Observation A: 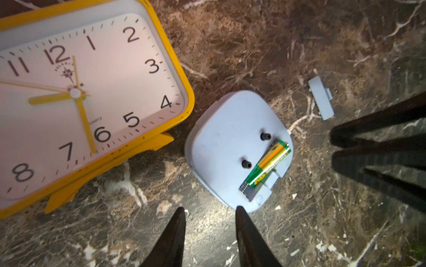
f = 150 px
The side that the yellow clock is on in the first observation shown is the left.
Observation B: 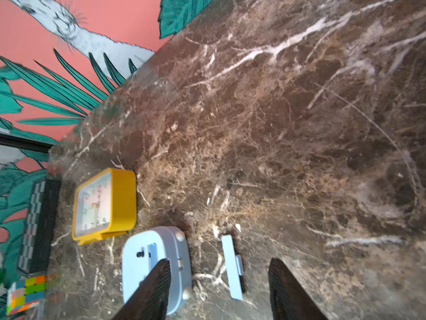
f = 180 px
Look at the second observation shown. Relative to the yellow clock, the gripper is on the right.
